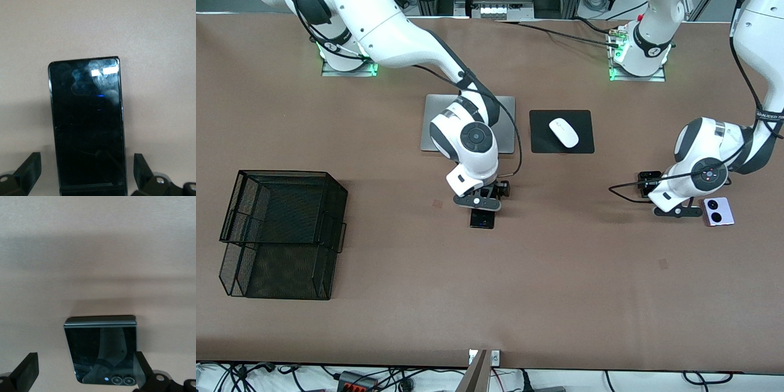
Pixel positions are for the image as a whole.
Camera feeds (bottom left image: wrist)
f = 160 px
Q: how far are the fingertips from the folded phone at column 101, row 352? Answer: 1.6 centimetres
